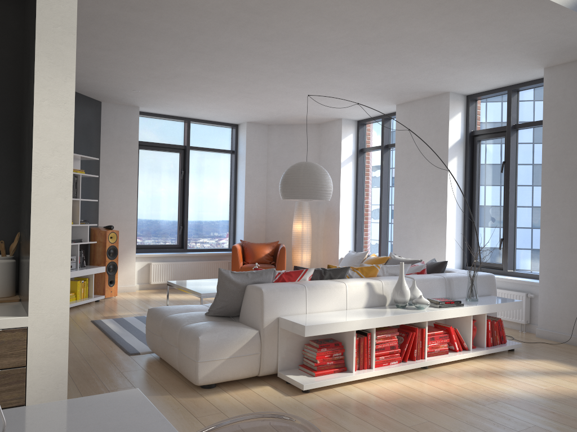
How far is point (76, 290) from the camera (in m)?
6.795
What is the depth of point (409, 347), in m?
4.210
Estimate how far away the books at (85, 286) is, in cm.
700.3
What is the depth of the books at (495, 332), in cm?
493.2
